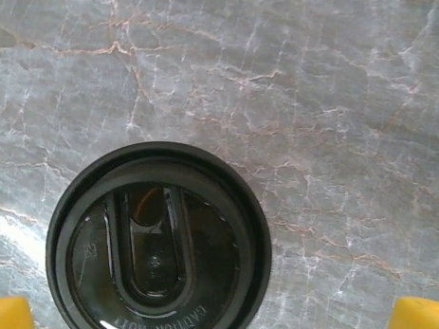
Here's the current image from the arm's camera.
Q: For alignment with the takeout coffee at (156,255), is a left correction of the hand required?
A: Yes.
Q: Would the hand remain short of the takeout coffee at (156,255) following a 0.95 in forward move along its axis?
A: Yes.
